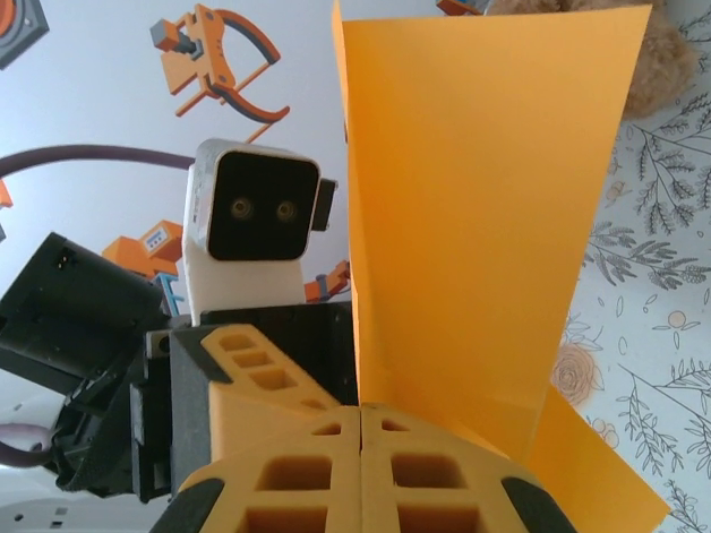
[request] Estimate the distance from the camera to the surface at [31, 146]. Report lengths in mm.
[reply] 550 mm
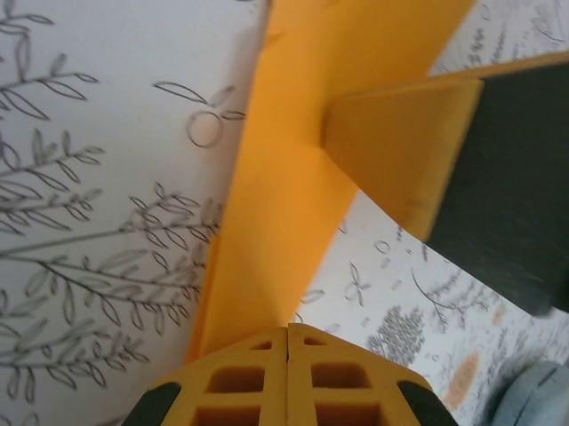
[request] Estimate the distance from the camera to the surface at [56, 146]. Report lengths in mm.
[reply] 62 mm
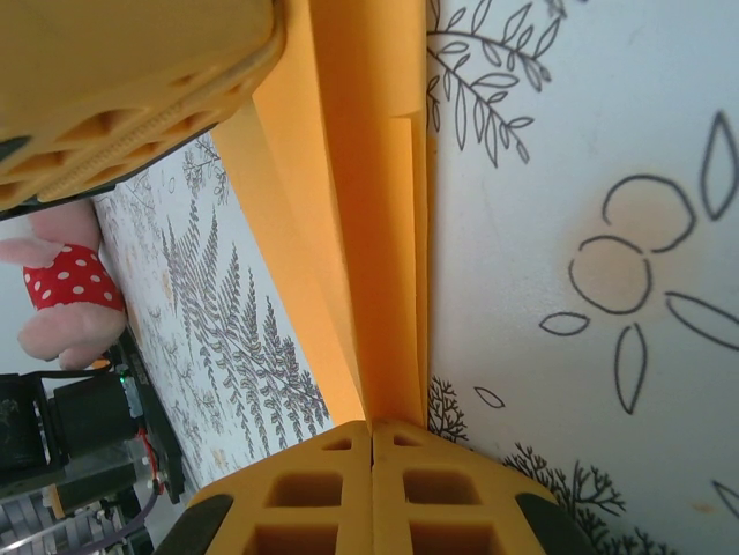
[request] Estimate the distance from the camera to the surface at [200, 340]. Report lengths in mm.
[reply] 212 mm
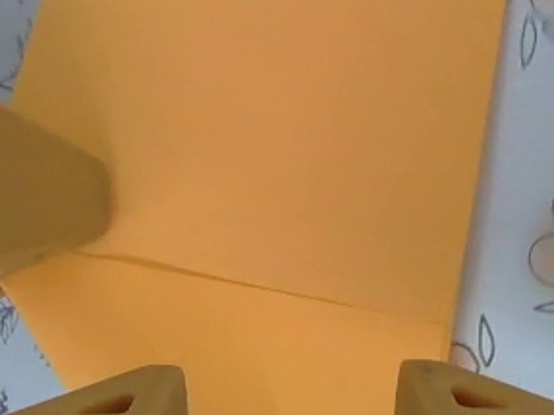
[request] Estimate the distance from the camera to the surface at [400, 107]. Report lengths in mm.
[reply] 156 mm
